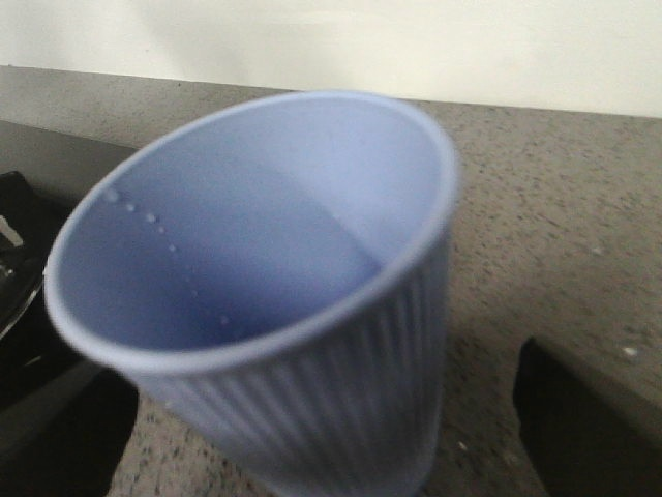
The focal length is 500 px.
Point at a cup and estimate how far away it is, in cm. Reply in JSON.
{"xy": [260, 312], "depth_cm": 14.6}
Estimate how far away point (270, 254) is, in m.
0.141
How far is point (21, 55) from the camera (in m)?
0.582
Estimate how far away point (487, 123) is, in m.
0.294
